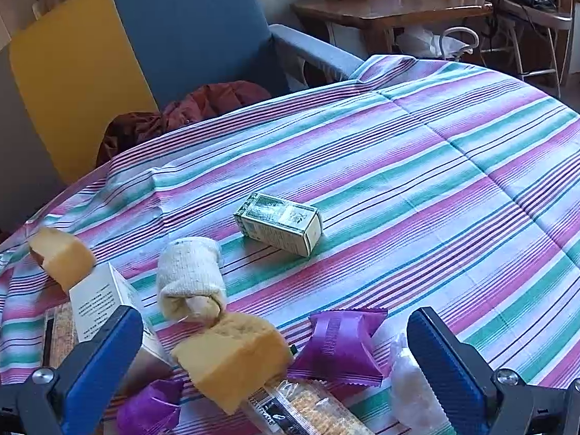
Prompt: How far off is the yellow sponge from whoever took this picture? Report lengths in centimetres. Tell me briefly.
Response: Depth: 16.6 centimeters.

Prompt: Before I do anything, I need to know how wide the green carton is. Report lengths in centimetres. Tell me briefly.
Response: About 4.1 centimeters.

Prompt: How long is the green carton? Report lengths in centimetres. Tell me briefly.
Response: Roughly 7.7 centimeters at its longest.

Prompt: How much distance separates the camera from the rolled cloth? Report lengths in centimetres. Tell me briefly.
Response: Roughly 22.7 centimeters from the viewpoint.

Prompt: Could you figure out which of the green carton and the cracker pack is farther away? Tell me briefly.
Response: The green carton, I'd say.

